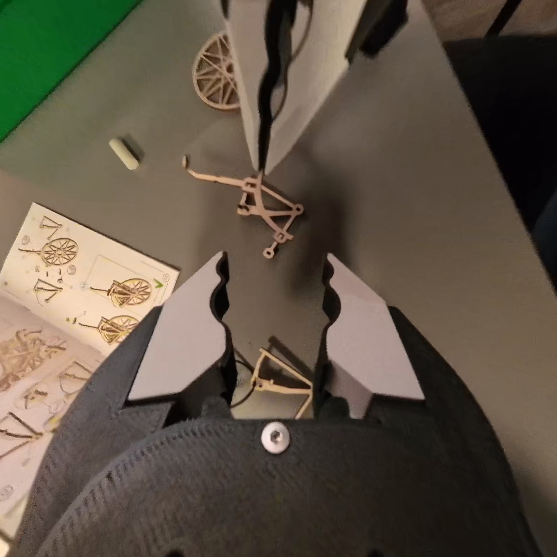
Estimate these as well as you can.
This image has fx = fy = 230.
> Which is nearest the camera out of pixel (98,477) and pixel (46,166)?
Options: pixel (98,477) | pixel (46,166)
pixel (98,477)
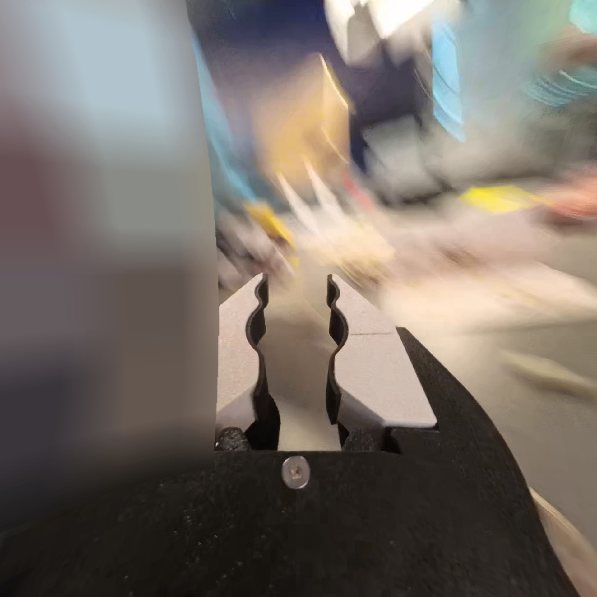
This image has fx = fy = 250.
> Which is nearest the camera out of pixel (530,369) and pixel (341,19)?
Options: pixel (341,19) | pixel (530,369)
pixel (530,369)
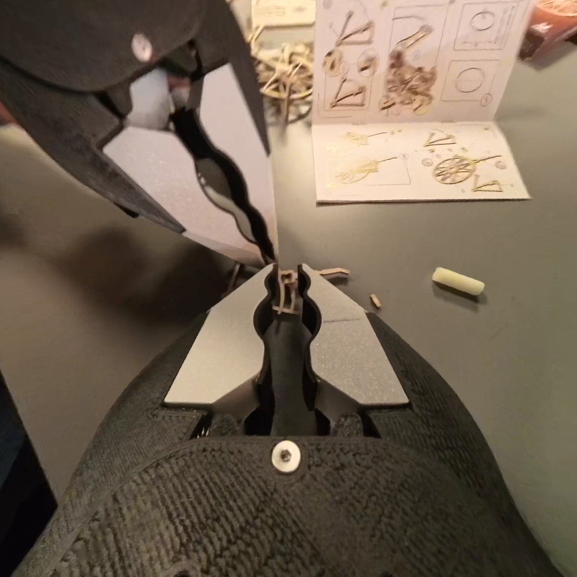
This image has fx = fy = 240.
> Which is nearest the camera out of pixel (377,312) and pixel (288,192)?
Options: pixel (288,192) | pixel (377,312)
pixel (377,312)
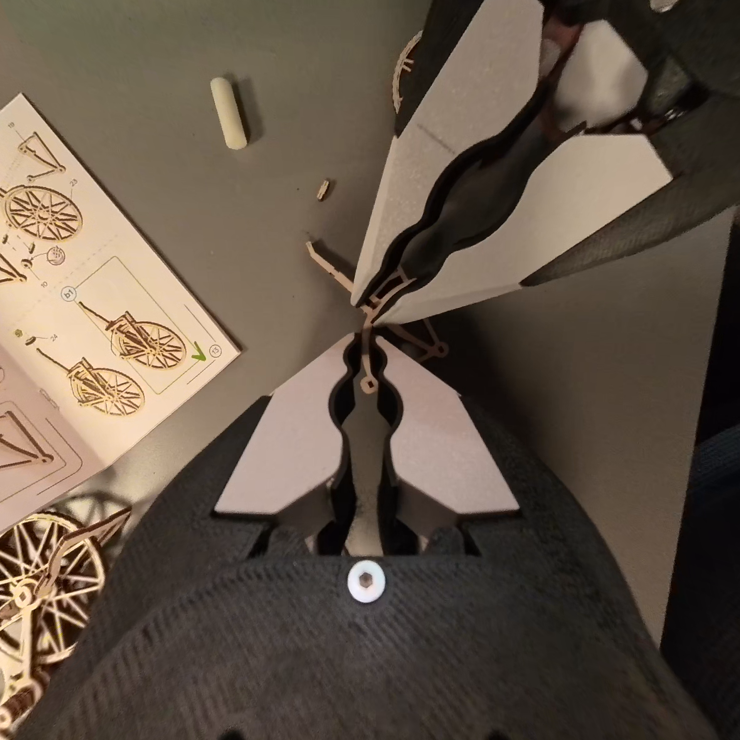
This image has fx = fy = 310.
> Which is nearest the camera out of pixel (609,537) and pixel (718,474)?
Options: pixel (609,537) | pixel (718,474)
pixel (609,537)
